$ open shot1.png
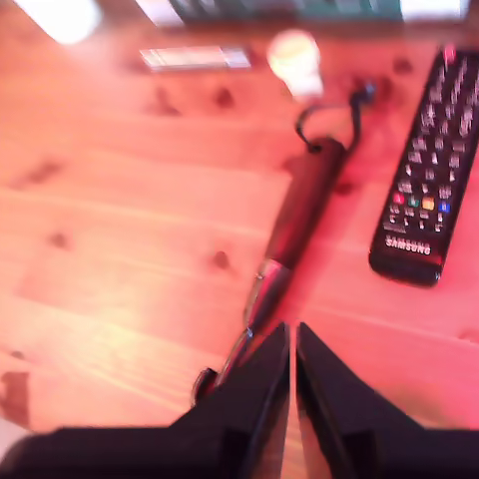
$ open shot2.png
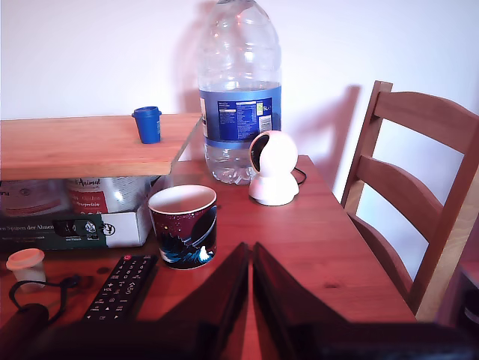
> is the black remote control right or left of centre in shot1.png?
right
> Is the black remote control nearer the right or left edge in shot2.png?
left
